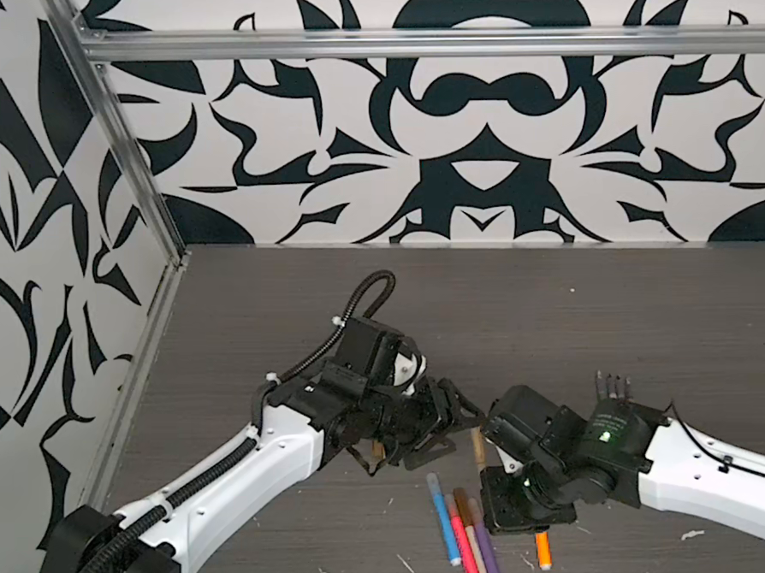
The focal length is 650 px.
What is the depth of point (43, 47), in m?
0.892
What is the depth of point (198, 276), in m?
1.230
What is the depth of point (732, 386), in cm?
105.0
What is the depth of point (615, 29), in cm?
95.2
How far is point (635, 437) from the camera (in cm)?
53.9
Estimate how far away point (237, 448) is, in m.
0.534
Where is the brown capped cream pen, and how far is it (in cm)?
(461, 496), 91.6 cm
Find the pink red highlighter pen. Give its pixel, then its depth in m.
(470, 565), 0.848 m
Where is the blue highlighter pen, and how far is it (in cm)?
(453, 557), 85.7 cm
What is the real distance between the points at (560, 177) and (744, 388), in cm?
47.3
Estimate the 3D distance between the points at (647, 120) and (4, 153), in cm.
93.8
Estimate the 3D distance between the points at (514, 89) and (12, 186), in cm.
71.5
